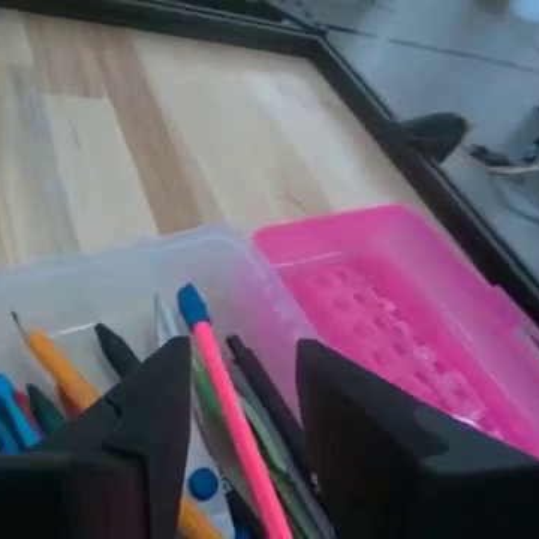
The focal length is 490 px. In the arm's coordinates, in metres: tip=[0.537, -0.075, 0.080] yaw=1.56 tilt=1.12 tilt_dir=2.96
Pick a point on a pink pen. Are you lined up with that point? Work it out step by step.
Pink pen: pixel (229, 404)
Where the gripper would land if it went straight down: (142, 484)
Gap right in the image: about 0.025 m
Gap up in the image: about 0.024 m
Image right, in the arm's axes = (cos(yaw), sin(yaw)) = (cos(1.56), sin(1.56)) = (0.011, 1.000)
Image up, in the arm's axes = (-sin(yaw), cos(yaw)) = (-1.000, 0.011)
Move = gap right * image right + gap up * image up = 0.025 * (0.011, 1.000) + 0.024 * (-1.000, 0.011) = (-0.024, 0.025) m
Goal = tip + move = (0.537, -0.075) + (-0.024, 0.025) = (0.513, -0.050) m
Length of the move = sqrt((-0.024)^2 + 0.025^2) = 0.035 m
Lined up (within 0.02 m)? 0.035 >= 0.02, so no
